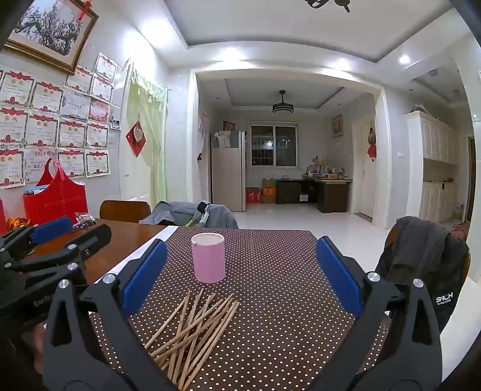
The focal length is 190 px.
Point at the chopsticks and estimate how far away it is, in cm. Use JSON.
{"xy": [195, 334], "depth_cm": 22.2}
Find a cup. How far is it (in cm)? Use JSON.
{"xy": [208, 258], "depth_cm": 39.6}
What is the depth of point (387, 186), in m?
2.26
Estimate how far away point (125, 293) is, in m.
0.06
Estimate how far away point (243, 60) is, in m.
2.19
